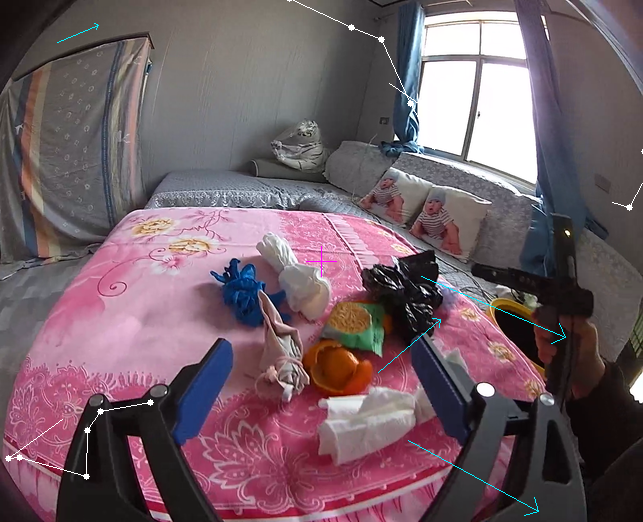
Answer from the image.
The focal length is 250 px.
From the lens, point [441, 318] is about 337 millimetres away.
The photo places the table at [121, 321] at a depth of 215 millimetres.
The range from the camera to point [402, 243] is 654 millimetres.
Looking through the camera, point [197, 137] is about 1774 millimetres away.
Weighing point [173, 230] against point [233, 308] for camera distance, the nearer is point [233, 308].
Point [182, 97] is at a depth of 1495 millimetres.
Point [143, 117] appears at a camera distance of 1398 millimetres.
